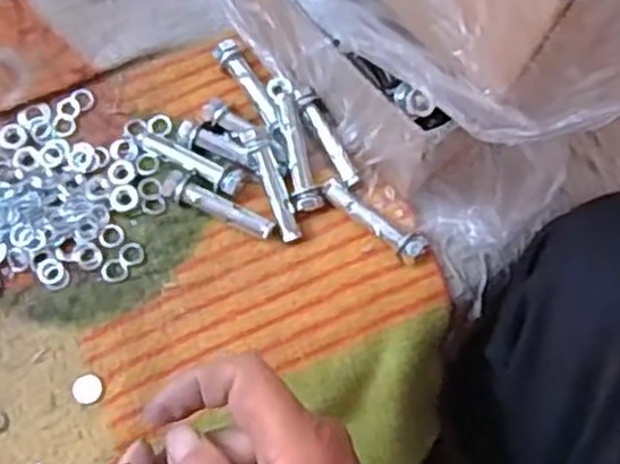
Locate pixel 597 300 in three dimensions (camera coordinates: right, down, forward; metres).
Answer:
(0.114, 0.027, 0.336)

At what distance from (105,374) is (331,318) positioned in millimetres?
107

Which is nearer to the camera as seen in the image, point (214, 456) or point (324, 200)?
point (214, 456)

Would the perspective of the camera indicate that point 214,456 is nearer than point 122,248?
Yes

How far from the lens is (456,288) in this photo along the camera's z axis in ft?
1.34

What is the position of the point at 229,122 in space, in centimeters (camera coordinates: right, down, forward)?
(-4.0, -5.5, 41.5)

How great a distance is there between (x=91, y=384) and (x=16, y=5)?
20.6 centimetres

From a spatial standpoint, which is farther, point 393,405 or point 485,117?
point 393,405

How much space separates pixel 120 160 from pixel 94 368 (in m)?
0.10

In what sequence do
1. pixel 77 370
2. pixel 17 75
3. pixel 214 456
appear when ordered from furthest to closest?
pixel 17 75
pixel 77 370
pixel 214 456

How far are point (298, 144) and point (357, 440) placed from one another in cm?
14.8

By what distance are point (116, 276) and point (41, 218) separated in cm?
4.5

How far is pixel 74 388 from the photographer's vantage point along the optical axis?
37.2 cm

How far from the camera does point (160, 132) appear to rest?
0.42m

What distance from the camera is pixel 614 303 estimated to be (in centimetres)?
32.8

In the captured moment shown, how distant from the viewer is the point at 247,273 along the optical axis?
39.6 cm

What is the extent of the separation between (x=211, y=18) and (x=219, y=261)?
13.3 centimetres

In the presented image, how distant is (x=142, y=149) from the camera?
41.2cm

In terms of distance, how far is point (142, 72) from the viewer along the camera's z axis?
42.9cm

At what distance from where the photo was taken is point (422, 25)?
304 millimetres

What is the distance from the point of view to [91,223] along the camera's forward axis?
0.40 m

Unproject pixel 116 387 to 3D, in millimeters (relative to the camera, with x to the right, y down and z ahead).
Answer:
(-88, 70, 374)

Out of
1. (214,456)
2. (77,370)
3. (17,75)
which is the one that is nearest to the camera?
(214,456)
